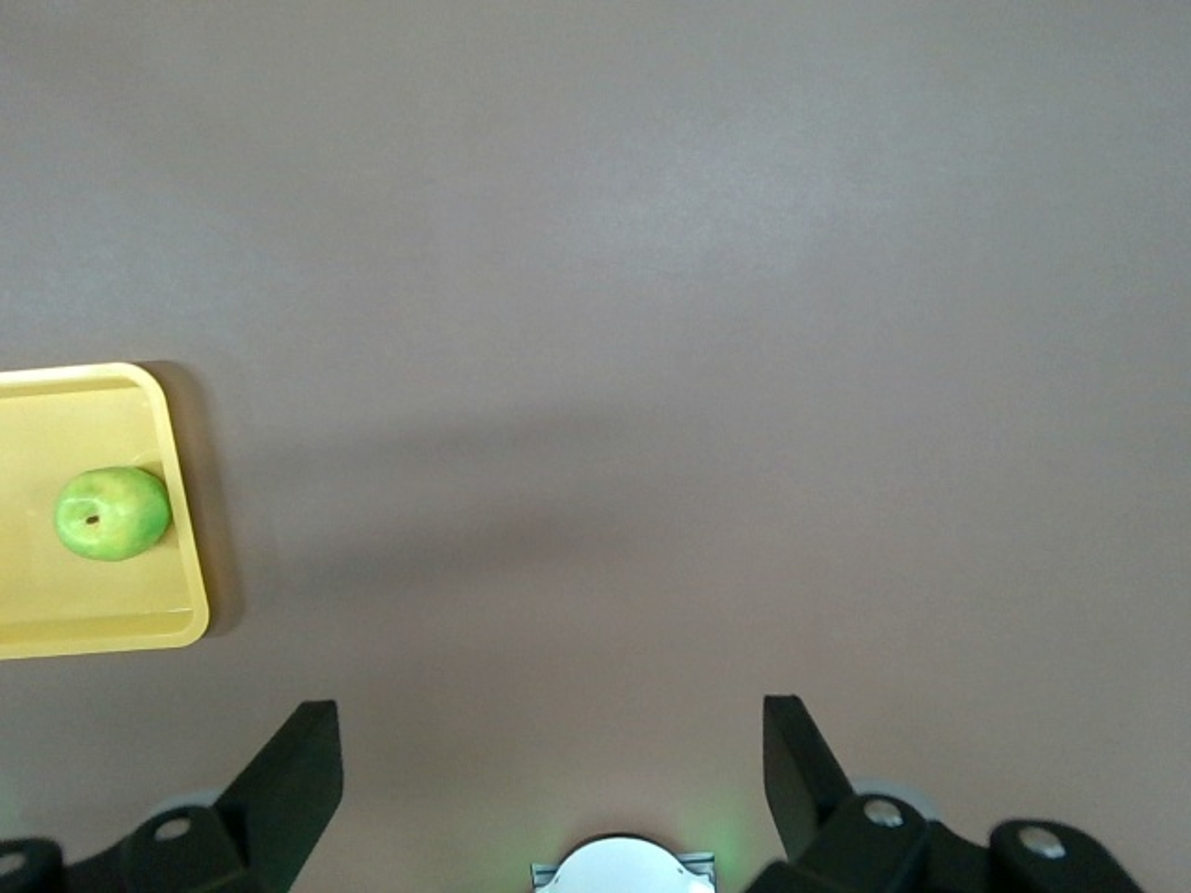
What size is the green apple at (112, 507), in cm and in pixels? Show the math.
Real size ≈ 7.9 cm
Edges: (112, 467), (112, 560)
Size in pixels = 560 − 467 = 93 px
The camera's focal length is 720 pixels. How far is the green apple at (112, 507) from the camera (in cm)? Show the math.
Depth = focal length × real size / size in pixels = 720 × 7.9 / 93 = 61.2 cm
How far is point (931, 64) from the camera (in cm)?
56.3
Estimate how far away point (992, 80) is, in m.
0.564
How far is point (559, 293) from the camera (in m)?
0.611
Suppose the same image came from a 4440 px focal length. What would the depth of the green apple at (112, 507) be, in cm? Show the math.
Depth = focal length × real size / size in pixels = 4440 × 7.9 / 93 = 377.2 cm
